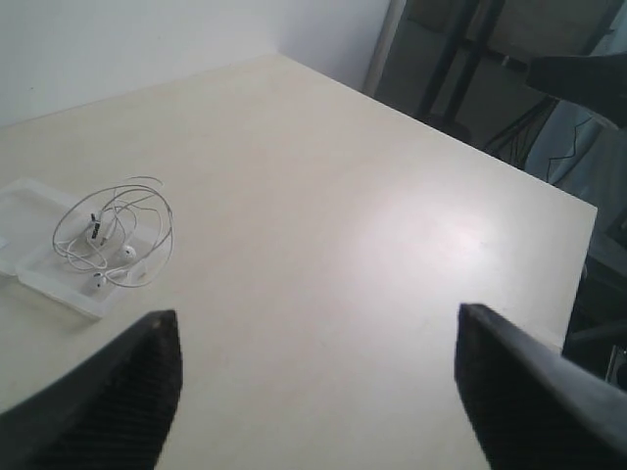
Pixel [550, 276] lies at roughly 63.8 cm from the camera.
Along the camera's viewing axis, pixel [382, 111] is 93.3 cm out.
The vector from pixel [382, 111] to the case located at [29, 257] has a length of 66.6 cm.
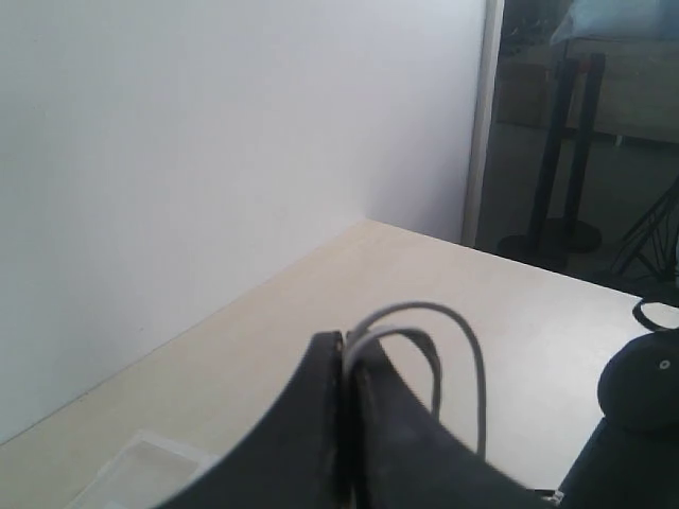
Pixel [528, 198] lies at roughly 290.1 cm from the camera.
Along the camera's viewing axis, pixel [136, 269] is 66.0 cm out.
The vector from pixel [528, 198] to pixel [653, 106] has a length of 111.6 cm.
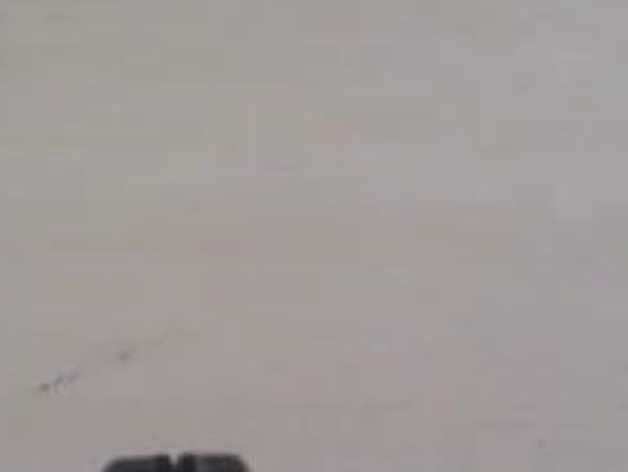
Pixel [436, 106] lies at roughly 53.5 cm from the camera.
Along the camera's viewing axis, pixel [426, 37] is 58.7 cm out.
The vector from pixel [59, 147] to pixel [133, 443] has a length of 16.8 cm.
